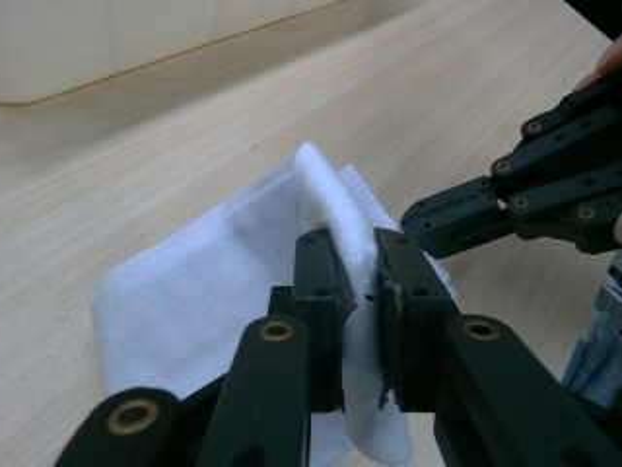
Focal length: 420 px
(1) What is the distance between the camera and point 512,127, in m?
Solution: 0.295 metres.
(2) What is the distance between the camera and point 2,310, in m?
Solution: 0.143 metres.
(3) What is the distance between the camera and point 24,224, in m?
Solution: 0.158 metres.
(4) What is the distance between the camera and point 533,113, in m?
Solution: 0.312 metres.
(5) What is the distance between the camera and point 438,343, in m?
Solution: 0.075 metres.
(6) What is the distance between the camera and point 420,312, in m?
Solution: 0.075 metres.
